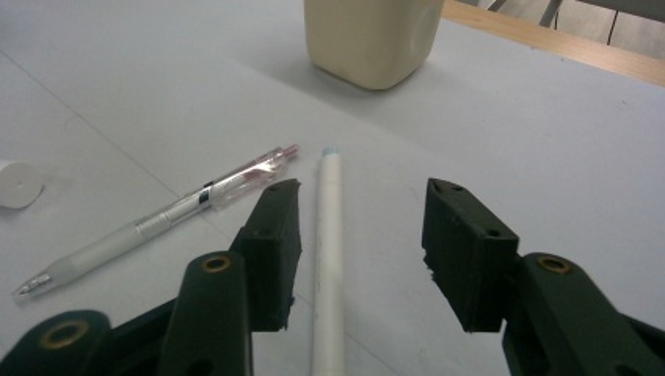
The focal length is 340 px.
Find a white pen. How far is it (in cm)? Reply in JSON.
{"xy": [328, 259], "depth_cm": 15.8}
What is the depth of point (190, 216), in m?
0.182
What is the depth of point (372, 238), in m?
0.174
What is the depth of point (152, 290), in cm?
15.5
